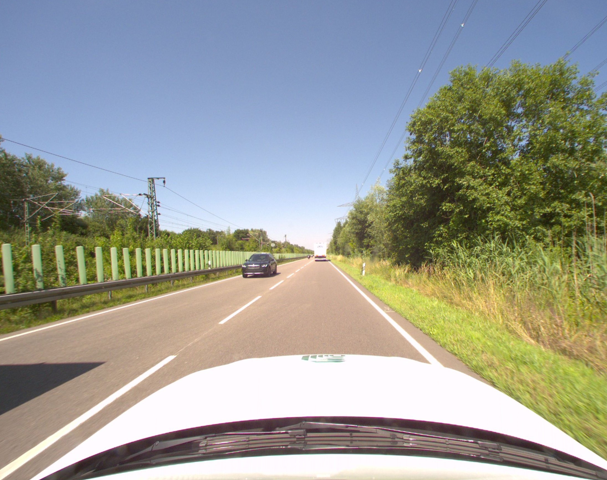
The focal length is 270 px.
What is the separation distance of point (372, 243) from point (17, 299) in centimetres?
3069

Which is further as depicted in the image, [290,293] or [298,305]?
[290,293]

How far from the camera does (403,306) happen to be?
6.88 meters

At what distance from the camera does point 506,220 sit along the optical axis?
7.94 m

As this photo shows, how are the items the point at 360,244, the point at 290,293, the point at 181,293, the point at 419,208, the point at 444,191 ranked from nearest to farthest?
the point at 290,293
the point at 181,293
the point at 444,191
the point at 419,208
the point at 360,244

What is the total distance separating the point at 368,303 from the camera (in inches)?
316

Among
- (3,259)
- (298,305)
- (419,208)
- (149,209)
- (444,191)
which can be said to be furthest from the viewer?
(149,209)

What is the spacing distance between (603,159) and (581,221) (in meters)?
1.81

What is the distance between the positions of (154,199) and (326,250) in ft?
114

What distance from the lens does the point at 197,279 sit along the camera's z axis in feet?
56.5

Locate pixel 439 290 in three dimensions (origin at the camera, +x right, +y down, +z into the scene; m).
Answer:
(4.49, 1.65, 8.52)

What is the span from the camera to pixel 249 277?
1881 cm

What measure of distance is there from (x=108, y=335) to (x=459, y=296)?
8607 millimetres

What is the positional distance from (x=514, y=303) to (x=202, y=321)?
6.90m

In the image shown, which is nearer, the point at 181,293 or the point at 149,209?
the point at 181,293

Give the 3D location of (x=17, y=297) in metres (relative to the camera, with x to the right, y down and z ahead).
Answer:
(-3.62, 0.73, 3.61)

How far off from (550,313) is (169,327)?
290 inches

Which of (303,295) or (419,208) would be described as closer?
(303,295)

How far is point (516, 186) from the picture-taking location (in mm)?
8347

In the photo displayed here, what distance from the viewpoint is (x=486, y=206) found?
8962 mm

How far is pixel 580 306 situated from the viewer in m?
4.86

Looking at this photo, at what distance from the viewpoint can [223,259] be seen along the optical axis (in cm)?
2103

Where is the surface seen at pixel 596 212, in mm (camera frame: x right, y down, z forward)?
(9760, -895, 8409)
